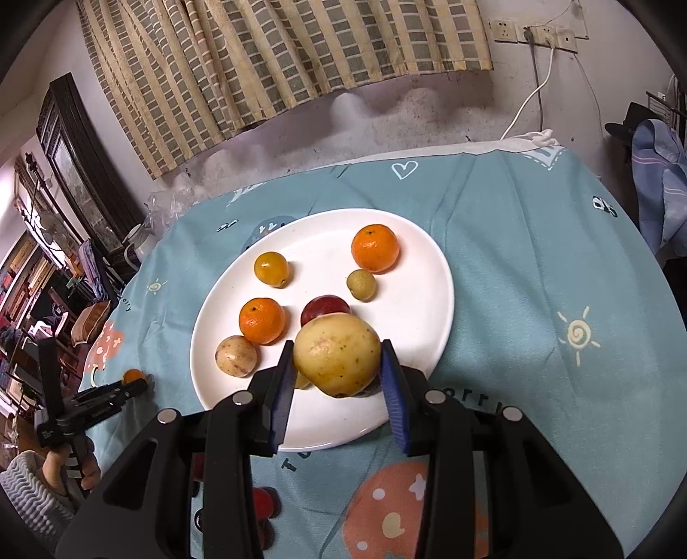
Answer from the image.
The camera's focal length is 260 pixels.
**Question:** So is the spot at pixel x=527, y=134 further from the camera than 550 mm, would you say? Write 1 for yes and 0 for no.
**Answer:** 0

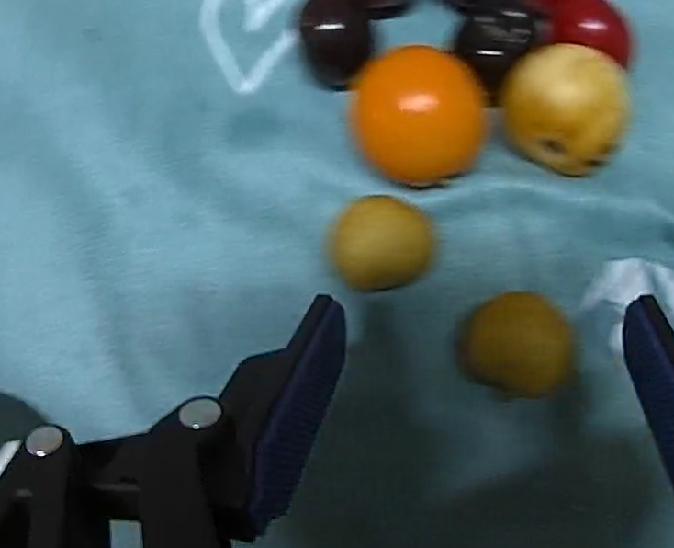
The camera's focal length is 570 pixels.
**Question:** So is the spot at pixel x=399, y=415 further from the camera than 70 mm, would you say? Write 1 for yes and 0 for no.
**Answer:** 1

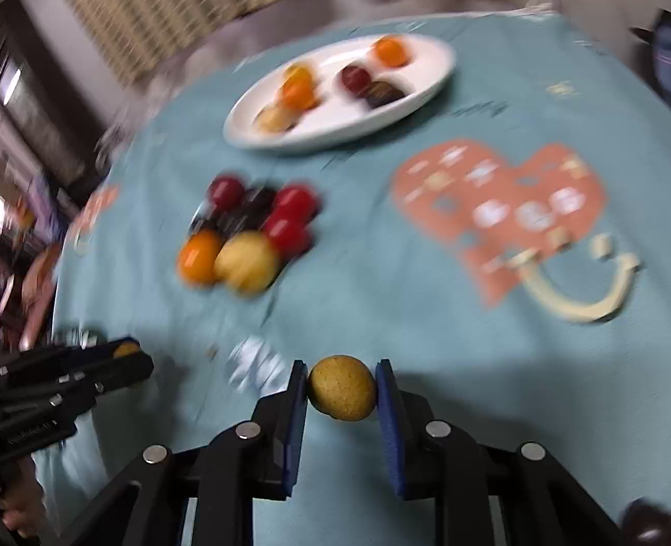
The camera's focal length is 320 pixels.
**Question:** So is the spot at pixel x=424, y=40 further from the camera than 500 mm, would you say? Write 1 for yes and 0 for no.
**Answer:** 0

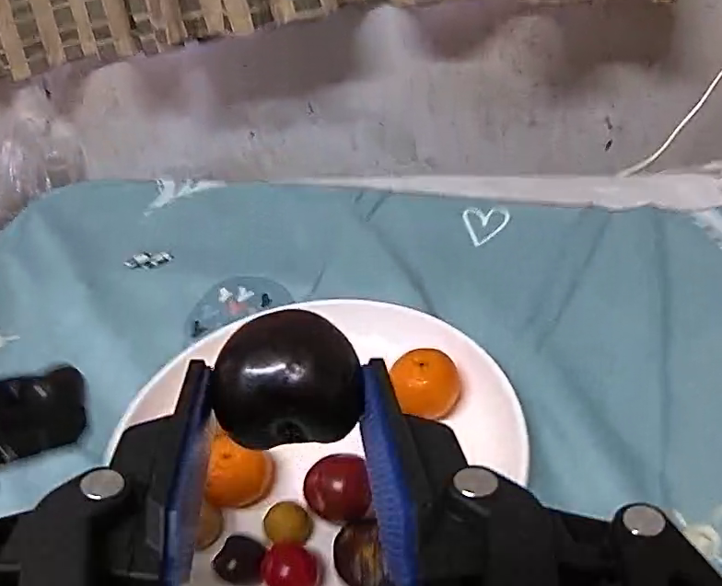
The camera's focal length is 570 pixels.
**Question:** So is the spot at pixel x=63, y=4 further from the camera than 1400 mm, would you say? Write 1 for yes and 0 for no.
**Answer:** 0

